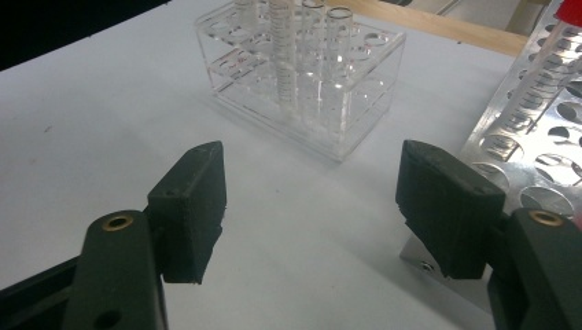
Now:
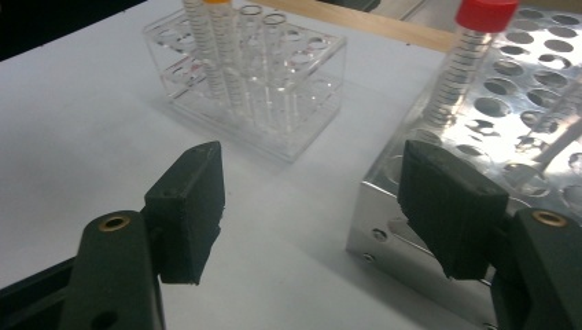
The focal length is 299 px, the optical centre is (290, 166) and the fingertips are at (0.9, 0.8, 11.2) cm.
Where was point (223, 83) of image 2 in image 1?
[270, 77]
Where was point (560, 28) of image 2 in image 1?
out of view
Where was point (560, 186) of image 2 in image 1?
out of view
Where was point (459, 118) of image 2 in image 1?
[541, 124]
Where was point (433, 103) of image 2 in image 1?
[513, 107]
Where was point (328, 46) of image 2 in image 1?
[387, 42]
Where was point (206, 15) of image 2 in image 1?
[263, 8]
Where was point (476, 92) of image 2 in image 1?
[560, 96]
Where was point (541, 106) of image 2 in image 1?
out of view
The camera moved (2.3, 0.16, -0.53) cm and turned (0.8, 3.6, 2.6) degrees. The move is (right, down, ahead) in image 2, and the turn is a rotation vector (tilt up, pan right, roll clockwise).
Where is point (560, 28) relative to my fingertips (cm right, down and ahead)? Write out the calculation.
Match in image 1: out of view, so can't triangulate
Depth by eye ≈ 22.2 cm
Right of the camera ≈ 20.2 cm
Down from the camera ≈ -10.3 cm
Offset = (right, down, depth) − fingertips = (20.2, -10.3, 22.2) − (0.9, 0.8, 11.2) = (19.3, -11.1, 11.0) cm
Between the fingers? no
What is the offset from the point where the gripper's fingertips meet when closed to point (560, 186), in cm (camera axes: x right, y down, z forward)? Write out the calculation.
Match in image 1: out of view, so can't triangulate
Depth by eye ≈ 13.1 cm
Right of the camera ≈ 12.0 cm
Down from the camera ≈ 0.9 cm
Offset = (right, down, depth) − fingertips = (12.0, 0.9, 13.1) − (0.9, 0.8, 11.2) = (11.1, 0.1, 1.9) cm
Between the fingers? no
